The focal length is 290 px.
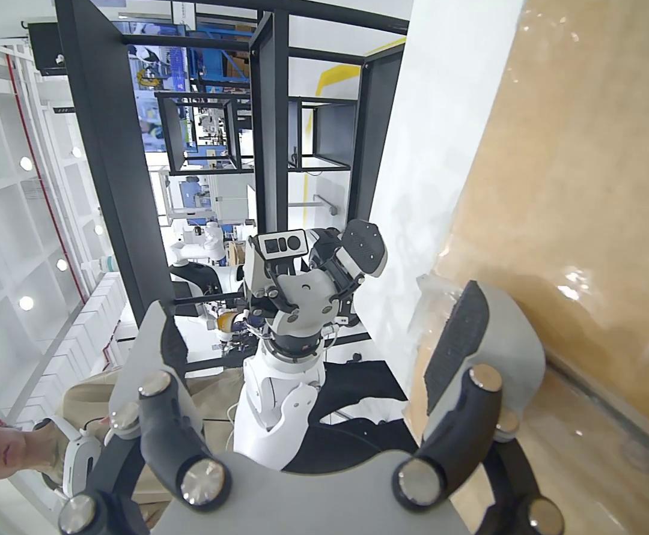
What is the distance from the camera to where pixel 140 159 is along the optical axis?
67.9 centimetres

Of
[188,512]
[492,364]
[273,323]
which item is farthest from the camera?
[273,323]

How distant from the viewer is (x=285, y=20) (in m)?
0.466

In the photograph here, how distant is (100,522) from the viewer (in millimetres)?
55

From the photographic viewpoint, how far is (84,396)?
2.690 feet

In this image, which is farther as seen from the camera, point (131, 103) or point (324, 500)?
point (131, 103)

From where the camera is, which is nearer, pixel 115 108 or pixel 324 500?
pixel 324 500

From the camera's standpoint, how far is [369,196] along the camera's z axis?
1083 millimetres

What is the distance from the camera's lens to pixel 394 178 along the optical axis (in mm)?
468

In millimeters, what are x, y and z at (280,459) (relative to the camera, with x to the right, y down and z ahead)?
(-63, 265, 391)

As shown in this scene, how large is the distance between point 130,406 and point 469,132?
37.1 centimetres

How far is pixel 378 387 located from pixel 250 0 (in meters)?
1.081

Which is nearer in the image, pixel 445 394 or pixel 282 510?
pixel 282 510

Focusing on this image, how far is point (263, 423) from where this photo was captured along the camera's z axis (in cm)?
36.8

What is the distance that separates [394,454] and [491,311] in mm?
45

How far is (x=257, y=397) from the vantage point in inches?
13.86

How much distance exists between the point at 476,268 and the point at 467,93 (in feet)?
0.966

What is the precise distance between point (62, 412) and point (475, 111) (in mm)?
1199

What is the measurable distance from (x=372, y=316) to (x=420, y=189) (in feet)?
0.905

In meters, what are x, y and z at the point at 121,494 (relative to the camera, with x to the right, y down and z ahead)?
(-0.048, 0.054, 0.064)

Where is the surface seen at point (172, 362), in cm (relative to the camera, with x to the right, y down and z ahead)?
(-4.7, 3.0, 8.8)

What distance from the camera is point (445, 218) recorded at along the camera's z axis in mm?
370

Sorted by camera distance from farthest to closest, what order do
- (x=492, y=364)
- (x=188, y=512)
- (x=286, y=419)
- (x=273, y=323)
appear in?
1. (x=286, y=419)
2. (x=273, y=323)
3. (x=492, y=364)
4. (x=188, y=512)
